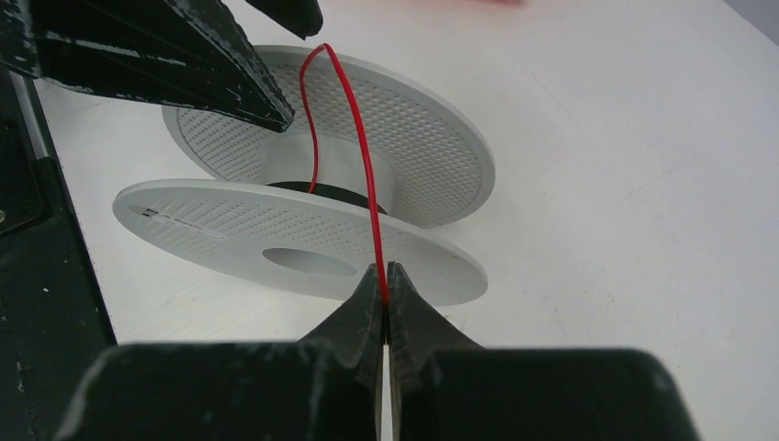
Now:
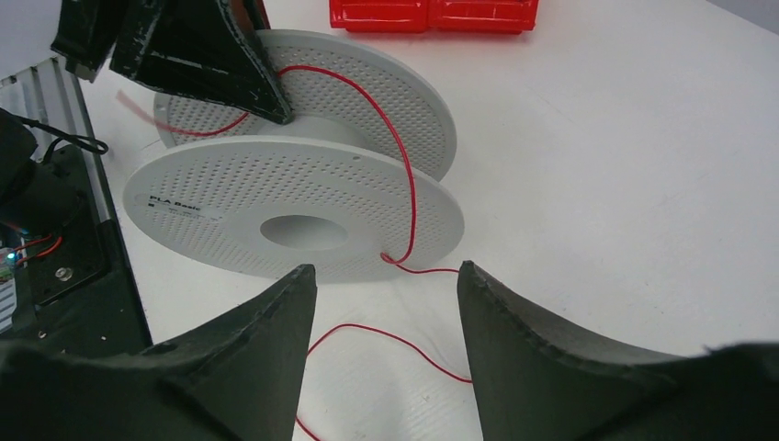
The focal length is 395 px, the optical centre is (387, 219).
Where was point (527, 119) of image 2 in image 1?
[512, 92]
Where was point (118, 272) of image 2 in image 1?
[60, 218]
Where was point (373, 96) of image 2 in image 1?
moved
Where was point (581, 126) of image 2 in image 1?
[564, 106]
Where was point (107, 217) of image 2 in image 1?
[45, 154]
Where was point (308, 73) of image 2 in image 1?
moved
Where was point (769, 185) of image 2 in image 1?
[726, 186]
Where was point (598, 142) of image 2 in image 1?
[578, 125]
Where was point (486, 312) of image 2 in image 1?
on the gripper
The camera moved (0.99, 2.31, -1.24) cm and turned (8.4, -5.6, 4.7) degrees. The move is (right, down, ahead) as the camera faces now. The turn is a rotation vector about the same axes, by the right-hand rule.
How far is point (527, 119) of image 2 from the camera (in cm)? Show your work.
In image 1: (512, 92)
Lens distortion: small
Corrected for the turn = (512, 92) rotated by (-8.4, 5.6, -4.7) degrees = (542, 139)
Disparity in y = 139 − 119 = 20 px
Pixels from centre = 139 − 219 = -80 px
Depth = (focal length × move down − pixels from centre × move ahead) ÷ disparity = (395 × 2.31 − (-80) × (-1.24)) ÷ 20 = (912.45 − 99.2) ÷ 20 = 813.25 ÷ 20 = 40.7 cm
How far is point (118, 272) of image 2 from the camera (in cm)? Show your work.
In image 1: (60, 218)
Lens distortion: small
Corrected for the turn = (60, 218) rotated by (-8.4, 5.6, -4.7) degrees = (119, 298)
Disparity in y = 298 − 272 = 26 px
Pixels from centre = 298 − 219 = 79 px
Depth = (focal length × move down − pixels from centre × move ahead) ÷ disparity = (395 × 2.31 − 79 × (-1.24)) ÷ 26 = (912.45 − (-97.96)) ÷ 26 = 1010.41 ÷ 26 = 38.9 cm
